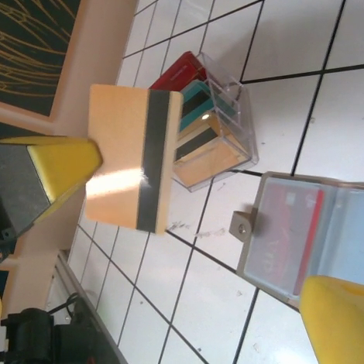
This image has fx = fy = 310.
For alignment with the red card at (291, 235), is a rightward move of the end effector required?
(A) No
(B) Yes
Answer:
(B)
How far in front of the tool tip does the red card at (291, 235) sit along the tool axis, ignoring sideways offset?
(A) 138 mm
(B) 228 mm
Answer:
(A)
